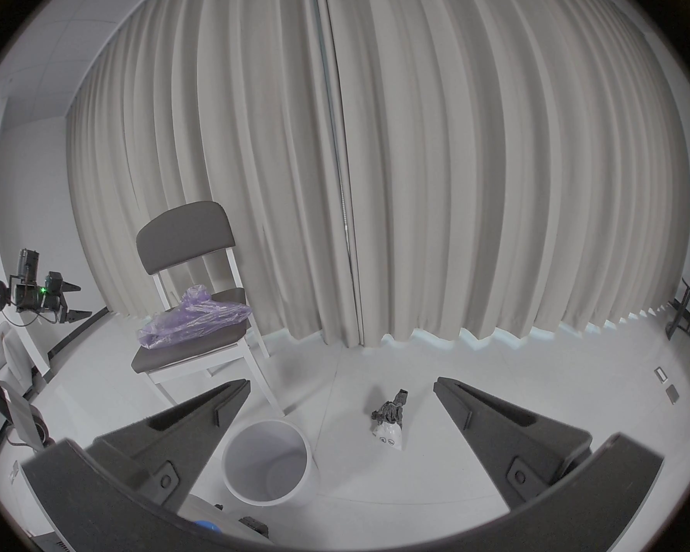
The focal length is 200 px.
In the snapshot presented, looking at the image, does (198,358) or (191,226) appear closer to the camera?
(198,358)

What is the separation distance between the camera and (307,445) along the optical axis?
0.373 meters

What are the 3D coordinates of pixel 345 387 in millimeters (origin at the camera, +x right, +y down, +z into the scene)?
(4, 469, 776)

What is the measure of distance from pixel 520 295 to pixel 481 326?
241 mm

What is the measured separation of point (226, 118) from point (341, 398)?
52.79 inches

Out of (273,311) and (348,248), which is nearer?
(348,248)

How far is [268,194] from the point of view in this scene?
0.780 metres

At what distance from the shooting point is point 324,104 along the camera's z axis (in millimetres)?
568

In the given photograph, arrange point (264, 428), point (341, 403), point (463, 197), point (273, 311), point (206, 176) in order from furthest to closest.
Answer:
point (273, 311)
point (206, 176)
point (341, 403)
point (463, 197)
point (264, 428)

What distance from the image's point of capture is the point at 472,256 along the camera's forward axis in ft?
2.318

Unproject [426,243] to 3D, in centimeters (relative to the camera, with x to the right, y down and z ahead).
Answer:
(33.3, -13.4, 78.3)

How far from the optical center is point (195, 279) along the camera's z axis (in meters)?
1.053

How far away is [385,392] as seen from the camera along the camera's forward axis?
2.407 feet

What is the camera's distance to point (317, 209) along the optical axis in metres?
0.790

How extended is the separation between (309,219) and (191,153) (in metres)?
0.726

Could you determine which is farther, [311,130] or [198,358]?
[311,130]

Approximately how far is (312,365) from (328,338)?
0.163 m

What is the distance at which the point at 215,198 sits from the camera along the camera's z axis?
80.0 cm

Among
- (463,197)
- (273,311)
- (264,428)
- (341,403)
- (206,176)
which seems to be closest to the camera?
(264,428)

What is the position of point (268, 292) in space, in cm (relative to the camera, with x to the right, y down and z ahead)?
(-42.4, 9.2, 106.9)

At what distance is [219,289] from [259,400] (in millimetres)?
644

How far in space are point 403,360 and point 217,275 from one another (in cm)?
107.2

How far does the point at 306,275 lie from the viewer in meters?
0.989
